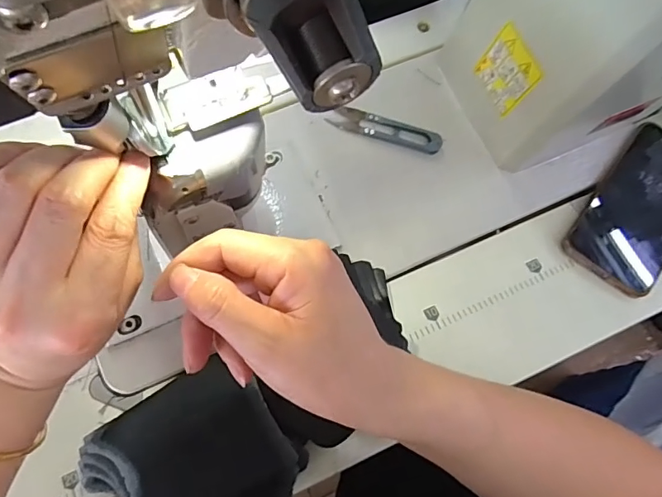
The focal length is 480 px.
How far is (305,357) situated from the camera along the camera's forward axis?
20.7 centimetres

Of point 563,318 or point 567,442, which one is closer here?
point 567,442

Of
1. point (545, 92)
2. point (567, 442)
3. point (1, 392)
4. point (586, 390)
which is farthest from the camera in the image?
point (586, 390)

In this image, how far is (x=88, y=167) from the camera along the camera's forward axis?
0.624 feet

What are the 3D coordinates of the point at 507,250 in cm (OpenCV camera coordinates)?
(14.9, 0.2, 42.7)

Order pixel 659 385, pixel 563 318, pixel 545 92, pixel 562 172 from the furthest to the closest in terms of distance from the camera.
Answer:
pixel 659 385
pixel 562 172
pixel 563 318
pixel 545 92

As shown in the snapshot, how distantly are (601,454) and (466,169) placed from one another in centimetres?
24.7

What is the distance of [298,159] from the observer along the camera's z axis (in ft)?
1.368

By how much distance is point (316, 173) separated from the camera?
1.372 feet

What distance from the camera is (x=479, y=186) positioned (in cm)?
44.1

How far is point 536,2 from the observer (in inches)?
13.43

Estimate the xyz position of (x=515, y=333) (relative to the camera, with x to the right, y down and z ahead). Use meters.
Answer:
(0.147, 0.069, 0.403)

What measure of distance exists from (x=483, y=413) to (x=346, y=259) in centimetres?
17.6

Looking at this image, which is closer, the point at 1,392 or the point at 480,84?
the point at 1,392

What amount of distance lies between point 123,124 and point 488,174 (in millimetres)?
339

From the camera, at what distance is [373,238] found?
41.2 centimetres

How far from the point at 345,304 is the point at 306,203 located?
0.667 feet

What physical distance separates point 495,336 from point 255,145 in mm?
264

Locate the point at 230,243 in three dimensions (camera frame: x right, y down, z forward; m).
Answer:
(-0.047, -0.002, 0.219)

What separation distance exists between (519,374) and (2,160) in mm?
372

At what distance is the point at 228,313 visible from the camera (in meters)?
0.205

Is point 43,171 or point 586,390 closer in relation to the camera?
point 43,171

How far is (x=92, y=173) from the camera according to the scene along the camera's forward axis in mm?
190
